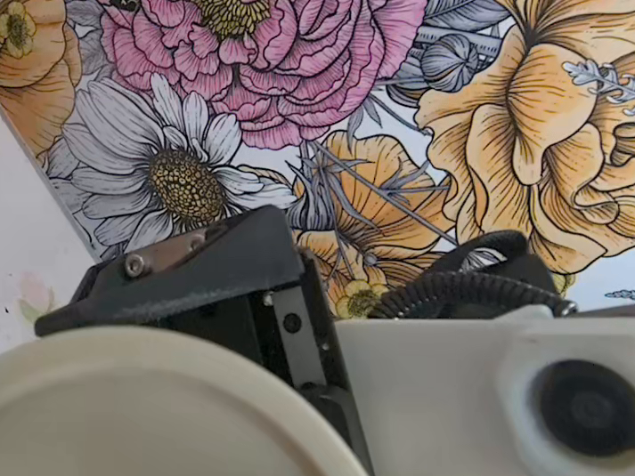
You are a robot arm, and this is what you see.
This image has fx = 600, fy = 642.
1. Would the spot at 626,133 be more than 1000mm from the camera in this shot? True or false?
False
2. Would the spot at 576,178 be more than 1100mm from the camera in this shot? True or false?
False
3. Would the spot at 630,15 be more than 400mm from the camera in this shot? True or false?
True
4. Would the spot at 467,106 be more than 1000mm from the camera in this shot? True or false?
False
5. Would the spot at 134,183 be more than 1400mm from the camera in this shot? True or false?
False
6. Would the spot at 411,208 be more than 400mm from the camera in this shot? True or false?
True
